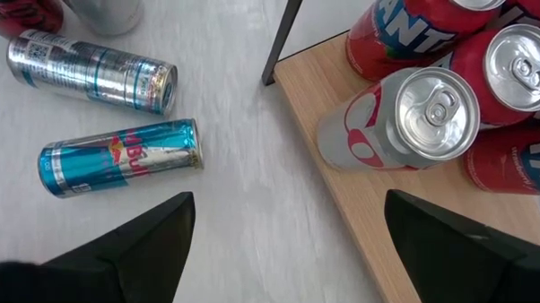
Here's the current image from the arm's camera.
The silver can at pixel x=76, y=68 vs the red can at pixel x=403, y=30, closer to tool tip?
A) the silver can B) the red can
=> B
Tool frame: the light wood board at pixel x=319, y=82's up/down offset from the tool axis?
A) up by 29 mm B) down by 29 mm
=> A
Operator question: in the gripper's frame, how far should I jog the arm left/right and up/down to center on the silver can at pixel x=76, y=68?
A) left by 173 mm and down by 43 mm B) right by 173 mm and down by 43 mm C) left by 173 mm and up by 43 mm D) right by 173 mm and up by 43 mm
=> C
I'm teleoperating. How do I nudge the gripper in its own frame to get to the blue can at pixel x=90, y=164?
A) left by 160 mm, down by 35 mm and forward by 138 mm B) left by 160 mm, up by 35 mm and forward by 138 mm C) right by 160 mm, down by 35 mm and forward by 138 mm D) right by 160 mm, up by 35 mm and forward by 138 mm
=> A
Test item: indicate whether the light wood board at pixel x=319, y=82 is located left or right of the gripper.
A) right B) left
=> A
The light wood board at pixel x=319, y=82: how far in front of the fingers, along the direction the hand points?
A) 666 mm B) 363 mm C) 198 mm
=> C
